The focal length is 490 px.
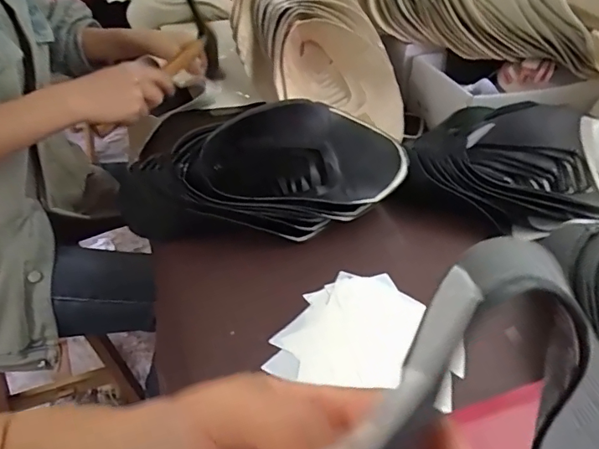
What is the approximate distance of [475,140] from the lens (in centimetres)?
61.8

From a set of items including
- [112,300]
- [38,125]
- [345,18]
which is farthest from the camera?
[345,18]

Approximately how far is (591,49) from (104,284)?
0.710 m

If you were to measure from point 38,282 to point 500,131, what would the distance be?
0.667 meters

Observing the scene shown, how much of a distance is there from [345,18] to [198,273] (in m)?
0.463

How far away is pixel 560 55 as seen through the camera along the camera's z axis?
644mm

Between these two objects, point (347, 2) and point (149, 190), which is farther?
point (347, 2)

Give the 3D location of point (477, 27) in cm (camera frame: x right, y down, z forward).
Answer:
(25.4, -28.1, 69.9)

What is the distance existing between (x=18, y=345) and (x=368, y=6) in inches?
28.33

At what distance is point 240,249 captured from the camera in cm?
56.7

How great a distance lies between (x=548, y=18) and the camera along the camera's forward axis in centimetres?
60.8

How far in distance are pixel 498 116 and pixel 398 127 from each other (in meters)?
0.156

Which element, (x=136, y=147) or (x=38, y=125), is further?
(x=136, y=147)

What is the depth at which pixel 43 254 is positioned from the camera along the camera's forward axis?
745 millimetres

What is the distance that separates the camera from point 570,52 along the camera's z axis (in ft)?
2.063

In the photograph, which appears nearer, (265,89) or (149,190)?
(149,190)

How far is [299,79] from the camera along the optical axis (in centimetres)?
82.3

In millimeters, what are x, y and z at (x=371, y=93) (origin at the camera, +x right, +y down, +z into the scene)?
(105, -192, 717)

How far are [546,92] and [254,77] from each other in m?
0.447

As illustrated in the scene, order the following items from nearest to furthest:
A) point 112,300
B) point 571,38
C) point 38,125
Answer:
point 38,125, point 571,38, point 112,300

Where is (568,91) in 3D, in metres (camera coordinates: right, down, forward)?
(0.378, -0.187, 0.690)

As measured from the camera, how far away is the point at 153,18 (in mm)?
1186

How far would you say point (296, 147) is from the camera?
61.9 cm
